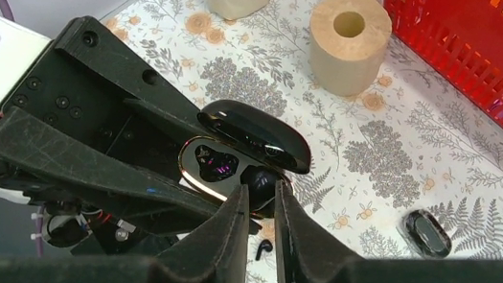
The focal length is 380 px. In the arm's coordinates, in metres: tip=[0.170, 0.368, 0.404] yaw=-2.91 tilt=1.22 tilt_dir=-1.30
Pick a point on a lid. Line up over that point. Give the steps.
Lid: at (239, 125)
Going straight down, the gripper lands at: (300, 254)
Gap right in the picture ≈ -0.009 m
Gap up in the picture ≈ 0.028 m
Picture right, in the arm's axes = (cos(yaw), sin(yaw)) = (cos(-2.91), sin(-2.91)) = (-0.973, -0.230)
Picture up, in the arm's axes = (-sin(yaw), cos(yaw)) = (0.230, -0.973)
Move = gap right × picture right + gap up × picture up = -0.009 × (-0.973, -0.230) + 0.028 × (0.230, -0.973) = (0.015, -0.025) m
New position = tip + move = (0.170, 0.368) + (0.015, -0.025) = (0.185, 0.343) m
Distance to move = √(0.015² + (-0.025)²) = 0.029 m
Already lined up (within 0.02 m)? 0.029 ≥ 0.02, so no
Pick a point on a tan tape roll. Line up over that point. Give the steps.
Tan tape roll: at (349, 24)
Going straight down, the gripper lands at: (300, 254)
Gap right in the picture ≈ 0.078 m
Gap up in the picture ≈ 0.289 m
Picture right, in the arm's axes = (cos(yaw), sin(yaw)) = (cos(-2.91), sin(-2.91)) = (-0.973, -0.230)
Picture up, in the arm's axes = (-sin(yaw), cos(yaw)) = (0.230, -0.973)
Move = gap right × picture right + gap up × picture up = 0.078 × (-0.973, -0.230) + 0.289 × (0.230, -0.973) = (-0.009, -0.299) m
New position = tip + move = (0.170, 0.368) + (-0.009, -0.299) = (0.161, 0.069) m
Distance to move = √((-0.009)² + (-0.299)²) = 0.299 m
Already lined up (within 0.02 m)? 0.299 ≥ 0.02, so no
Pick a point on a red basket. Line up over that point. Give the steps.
Red basket: at (491, 35)
Going straight down, the gripper lands at: (300, 254)
Gap right in the picture ≈ 0.225 m
Gap up in the picture ≈ 0.221 m
Picture right, in the arm's axes = (cos(yaw), sin(yaw)) = (cos(-2.91), sin(-2.91)) = (-0.973, -0.230)
Picture up, in the arm's axes = (-sin(yaw), cos(yaw)) = (0.230, -0.973)
Move = gap right × picture right + gap up × picture up = 0.225 × (-0.973, -0.230) + 0.221 × (0.230, -0.973) = (-0.168, -0.267) m
New position = tip + move = (0.170, 0.368) + (-0.168, -0.267) = (0.002, 0.101) m
Distance to move = √((-0.168)² + (-0.267)²) = 0.315 m
Already lined up (within 0.02 m)? 0.315 ≥ 0.02, so no
